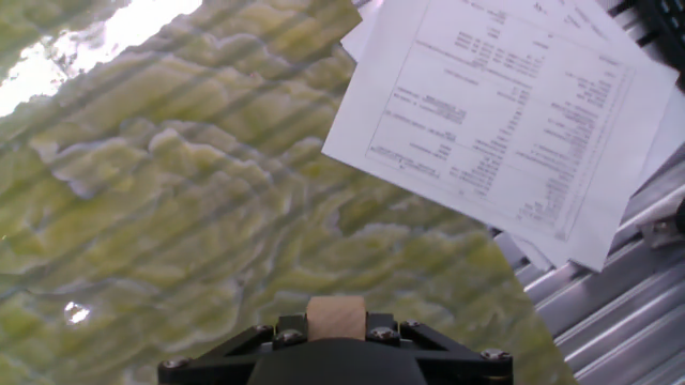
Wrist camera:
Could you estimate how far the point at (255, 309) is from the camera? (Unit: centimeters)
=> Maybe 46.8 centimeters.
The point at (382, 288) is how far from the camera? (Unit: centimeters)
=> Approximately 47.1 centimeters.
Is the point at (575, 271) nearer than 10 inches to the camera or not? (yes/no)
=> No
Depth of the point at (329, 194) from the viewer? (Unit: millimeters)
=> Roughly 471 millimeters.
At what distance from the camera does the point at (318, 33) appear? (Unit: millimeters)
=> Roughly 471 millimeters from the viewpoint.
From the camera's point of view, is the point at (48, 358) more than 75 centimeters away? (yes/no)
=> No
